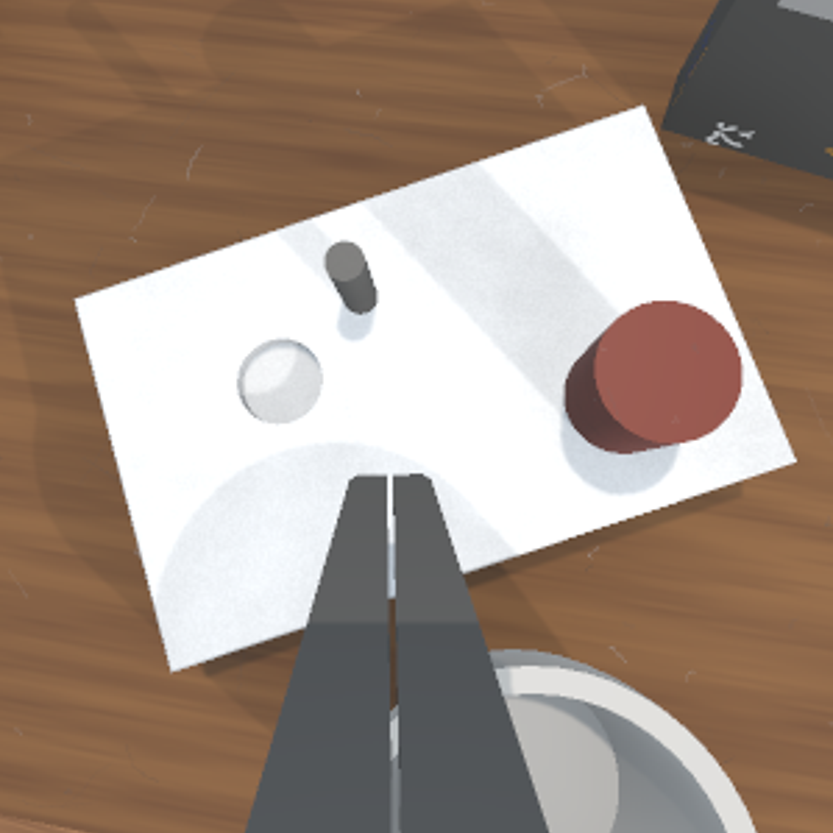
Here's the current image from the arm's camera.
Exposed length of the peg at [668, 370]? 3 cm
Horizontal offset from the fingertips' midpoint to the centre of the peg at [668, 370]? 5 cm
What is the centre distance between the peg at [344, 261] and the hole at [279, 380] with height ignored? 3 cm
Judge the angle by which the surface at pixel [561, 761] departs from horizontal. 0°
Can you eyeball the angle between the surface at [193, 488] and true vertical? 90°
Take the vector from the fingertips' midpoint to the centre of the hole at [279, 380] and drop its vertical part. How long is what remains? 4 cm
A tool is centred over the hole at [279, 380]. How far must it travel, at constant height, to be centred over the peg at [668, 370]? 8 cm
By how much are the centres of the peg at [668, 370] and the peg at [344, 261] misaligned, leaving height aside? 6 cm
